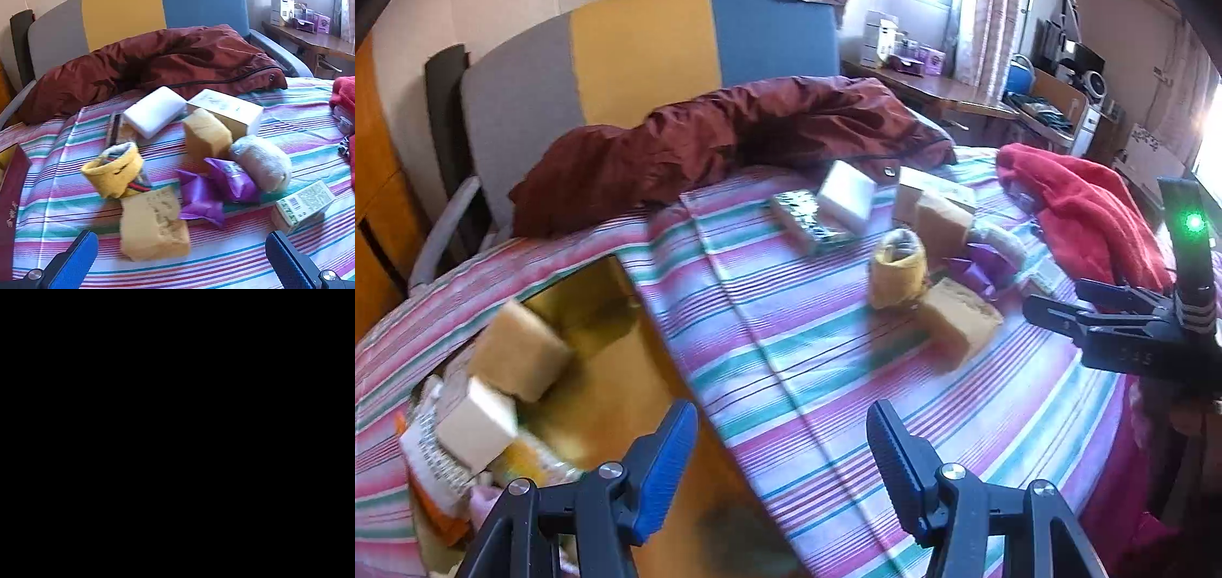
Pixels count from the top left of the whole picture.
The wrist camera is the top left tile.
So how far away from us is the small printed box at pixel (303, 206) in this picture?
About 16.2 cm.

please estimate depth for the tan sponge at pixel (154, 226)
About 16.8 cm.

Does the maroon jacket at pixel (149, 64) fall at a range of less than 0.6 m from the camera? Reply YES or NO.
YES.

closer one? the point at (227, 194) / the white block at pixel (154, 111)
The point at (227, 194).

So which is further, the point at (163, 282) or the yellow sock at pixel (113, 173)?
The yellow sock at pixel (113, 173).

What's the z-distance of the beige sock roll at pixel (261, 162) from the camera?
About 19.9 cm.

